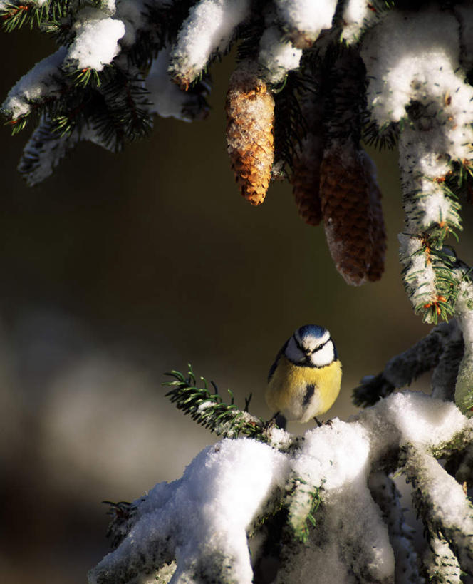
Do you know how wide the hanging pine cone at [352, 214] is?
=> 42 millimeters.
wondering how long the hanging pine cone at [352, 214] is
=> 105 millimeters.
